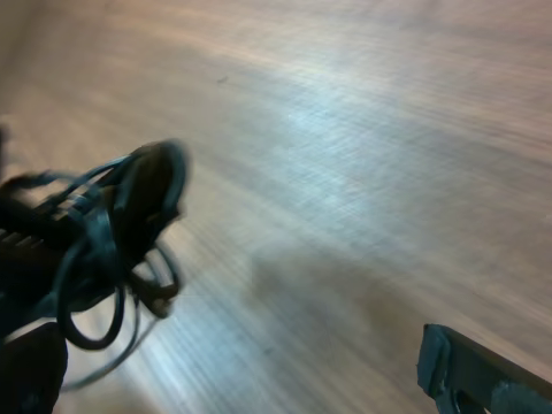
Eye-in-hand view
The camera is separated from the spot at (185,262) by 10.7 inches.
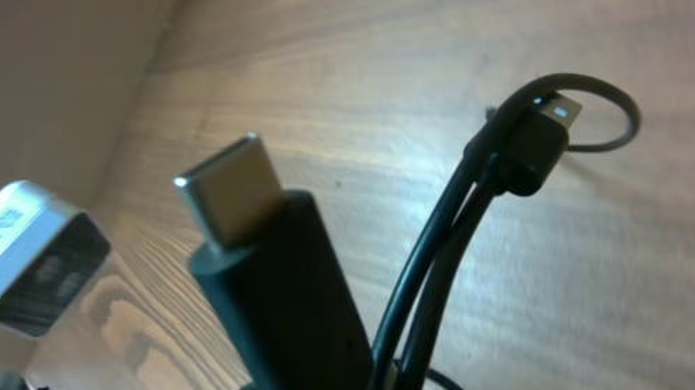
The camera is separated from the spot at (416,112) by 13.7 inches.
